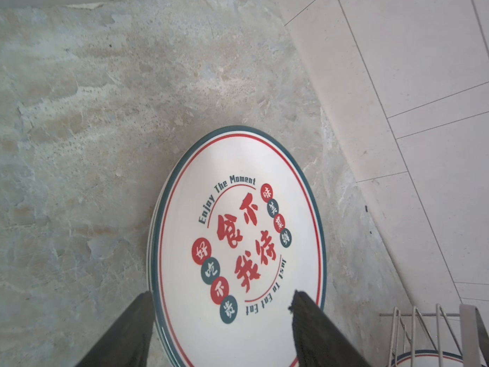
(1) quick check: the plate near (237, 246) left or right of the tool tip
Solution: right
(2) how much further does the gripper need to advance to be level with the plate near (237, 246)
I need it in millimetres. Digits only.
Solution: 94
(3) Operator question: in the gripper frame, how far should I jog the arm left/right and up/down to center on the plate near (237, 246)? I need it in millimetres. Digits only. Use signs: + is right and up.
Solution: (15, -60)
